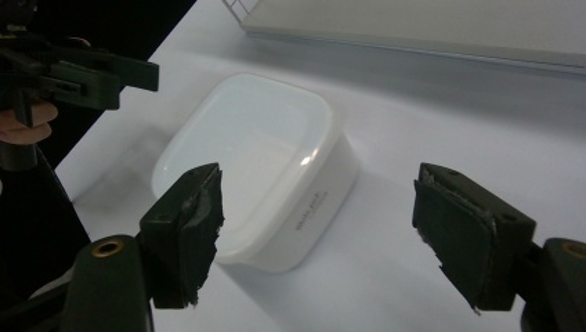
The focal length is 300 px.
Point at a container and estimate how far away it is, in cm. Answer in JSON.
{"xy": [256, 159], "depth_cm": 17.8}
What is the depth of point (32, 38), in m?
0.224
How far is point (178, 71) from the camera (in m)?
0.427
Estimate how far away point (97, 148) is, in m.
0.433
